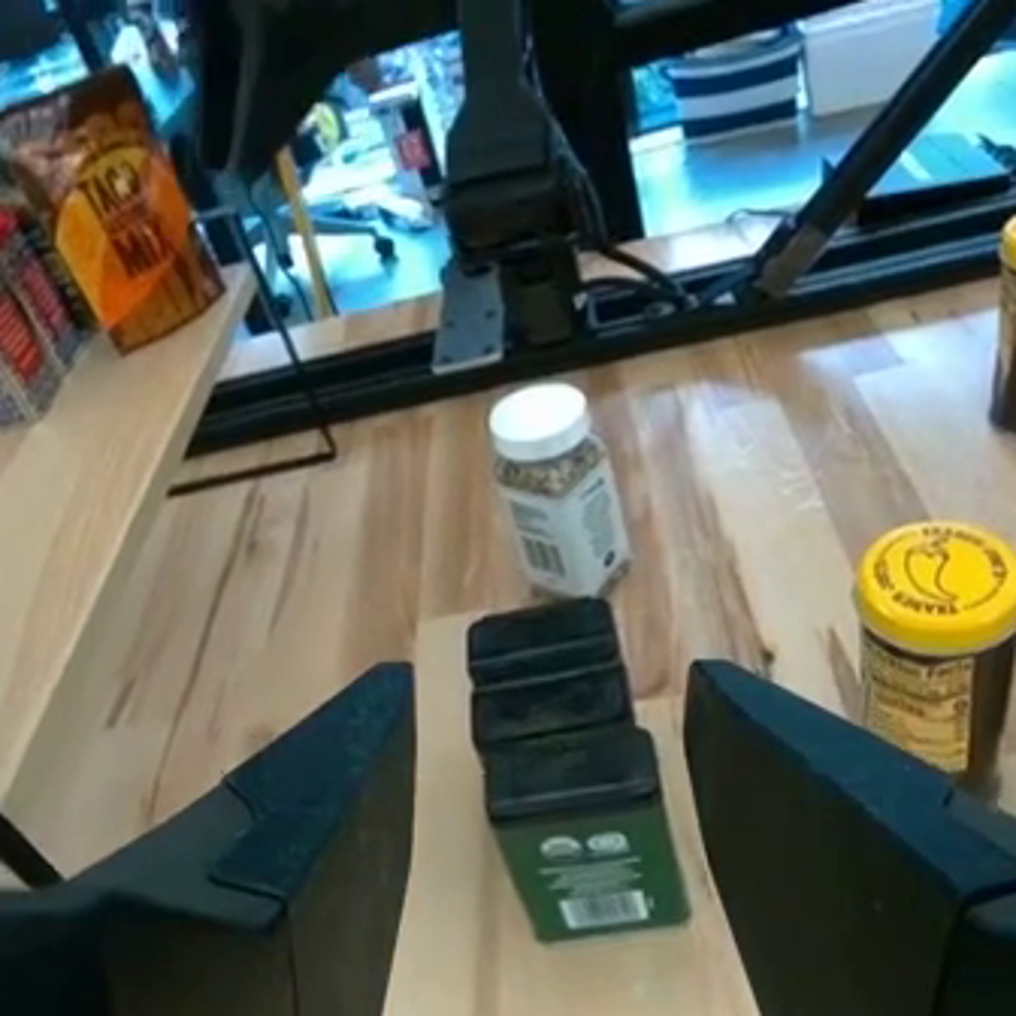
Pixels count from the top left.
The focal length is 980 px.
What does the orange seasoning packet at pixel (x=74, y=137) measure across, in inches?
2.8 in
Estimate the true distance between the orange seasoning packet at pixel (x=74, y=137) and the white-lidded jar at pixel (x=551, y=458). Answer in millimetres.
283 mm
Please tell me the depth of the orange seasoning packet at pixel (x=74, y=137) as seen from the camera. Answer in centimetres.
47.7 cm
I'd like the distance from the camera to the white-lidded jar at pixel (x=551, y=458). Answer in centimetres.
44.1 cm
